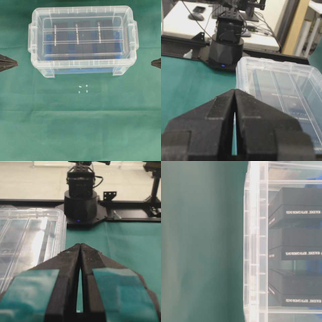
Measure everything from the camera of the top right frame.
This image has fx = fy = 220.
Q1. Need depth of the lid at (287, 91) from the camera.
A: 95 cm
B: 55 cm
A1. B

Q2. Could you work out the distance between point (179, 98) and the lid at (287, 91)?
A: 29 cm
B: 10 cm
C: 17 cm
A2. A

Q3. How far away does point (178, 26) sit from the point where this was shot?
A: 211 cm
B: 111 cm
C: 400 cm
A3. B

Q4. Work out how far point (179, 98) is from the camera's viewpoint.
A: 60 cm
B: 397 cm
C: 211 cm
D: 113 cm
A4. A

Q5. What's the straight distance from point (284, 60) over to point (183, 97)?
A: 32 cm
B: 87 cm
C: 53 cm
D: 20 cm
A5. C

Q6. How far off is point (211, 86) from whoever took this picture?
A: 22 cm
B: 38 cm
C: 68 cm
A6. C

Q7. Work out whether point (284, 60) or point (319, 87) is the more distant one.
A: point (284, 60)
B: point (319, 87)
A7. A

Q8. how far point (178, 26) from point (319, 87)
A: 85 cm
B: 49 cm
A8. A

